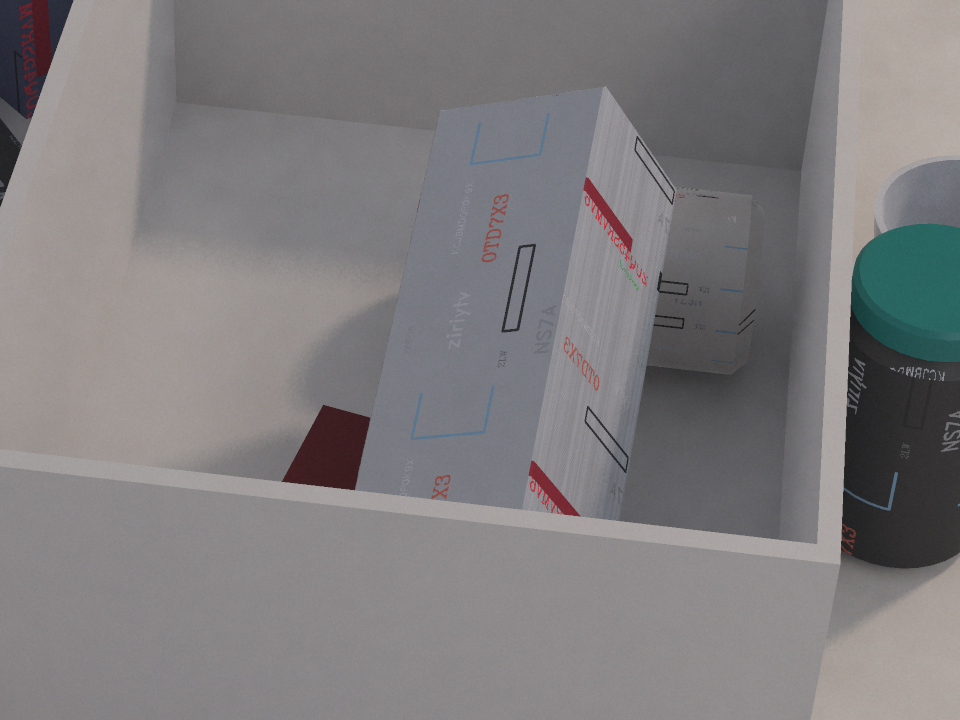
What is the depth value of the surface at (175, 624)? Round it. Around 101 centimeters.
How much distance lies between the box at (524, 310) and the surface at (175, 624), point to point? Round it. Around 17 centimeters.
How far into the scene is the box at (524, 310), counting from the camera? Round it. Around 108 centimeters.
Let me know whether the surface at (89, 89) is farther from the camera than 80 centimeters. Yes.
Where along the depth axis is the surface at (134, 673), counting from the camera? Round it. Around 103 centimeters.
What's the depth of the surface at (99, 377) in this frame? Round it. Around 124 centimeters.
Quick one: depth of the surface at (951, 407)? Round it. Around 112 centimeters.
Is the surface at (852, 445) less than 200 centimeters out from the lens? Yes.
